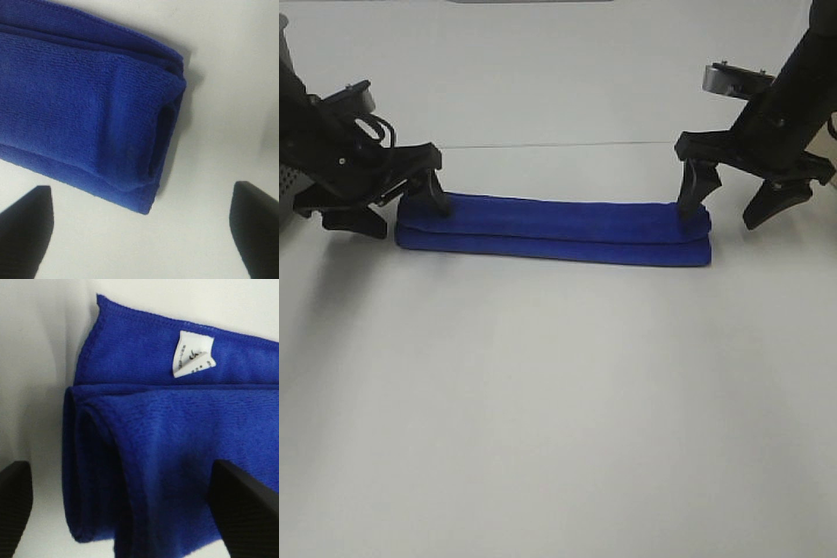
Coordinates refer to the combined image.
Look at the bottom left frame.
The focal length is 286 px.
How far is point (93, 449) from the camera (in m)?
0.11
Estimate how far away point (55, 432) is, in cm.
13.8
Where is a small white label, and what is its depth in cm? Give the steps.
Position in the image: (192, 354)
Edge pixels: (174, 353), (211, 353)
Size in pixels = 211 − 174 = 37 px
True size ≈ 2.1 cm
Distance = focal length × true size / size in pixels = 286 × 2.1 / 37 = 16.2 cm
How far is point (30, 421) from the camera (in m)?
0.13
